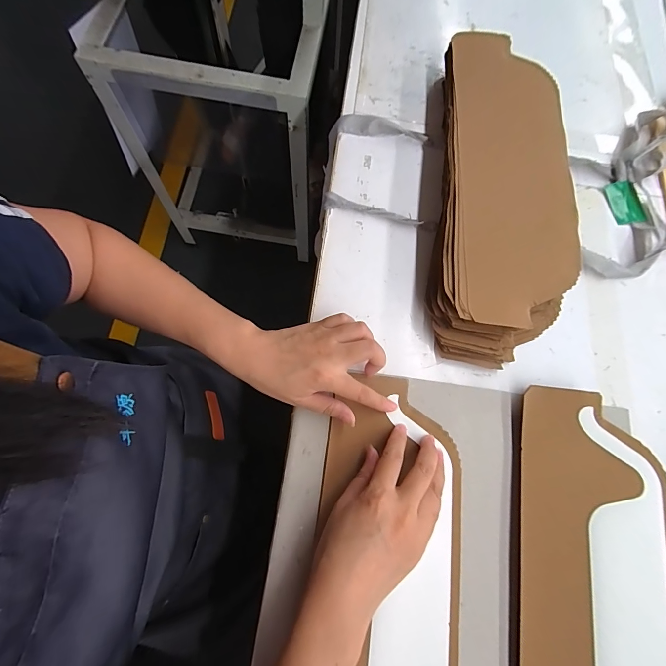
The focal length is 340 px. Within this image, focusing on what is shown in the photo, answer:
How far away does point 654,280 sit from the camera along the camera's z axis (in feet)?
1.405

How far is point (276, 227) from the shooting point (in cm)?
106.6

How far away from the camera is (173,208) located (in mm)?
1003

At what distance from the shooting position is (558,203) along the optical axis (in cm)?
40.4

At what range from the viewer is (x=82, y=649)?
0.225 m

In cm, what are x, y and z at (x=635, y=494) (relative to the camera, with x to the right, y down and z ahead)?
(28.8, 15.4, 32.6)

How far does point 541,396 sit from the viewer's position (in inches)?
14.33

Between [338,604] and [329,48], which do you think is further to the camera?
[329,48]

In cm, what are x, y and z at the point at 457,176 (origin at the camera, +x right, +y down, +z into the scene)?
(14.5, -18.2, 39.9)

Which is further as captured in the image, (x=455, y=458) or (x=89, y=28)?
(x=89, y=28)

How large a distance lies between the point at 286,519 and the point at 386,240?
0.323 meters

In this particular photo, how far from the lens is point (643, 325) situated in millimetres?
411

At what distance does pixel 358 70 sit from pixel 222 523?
2.075 ft

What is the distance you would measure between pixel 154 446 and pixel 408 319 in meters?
0.284

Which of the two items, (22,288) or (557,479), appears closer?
(22,288)

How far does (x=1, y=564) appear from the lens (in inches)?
7.30

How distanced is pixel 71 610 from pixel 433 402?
33.0 cm

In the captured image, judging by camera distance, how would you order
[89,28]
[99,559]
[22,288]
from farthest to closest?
1. [89,28]
2. [99,559]
3. [22,288]

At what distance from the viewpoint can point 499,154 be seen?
16.58 inches

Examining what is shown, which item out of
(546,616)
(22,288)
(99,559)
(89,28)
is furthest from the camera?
(89,28)

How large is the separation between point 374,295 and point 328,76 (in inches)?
28.81

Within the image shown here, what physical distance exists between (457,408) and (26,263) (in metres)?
0.385

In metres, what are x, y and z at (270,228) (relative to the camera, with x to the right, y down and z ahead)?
(-0.195, -0.325, 1.070)
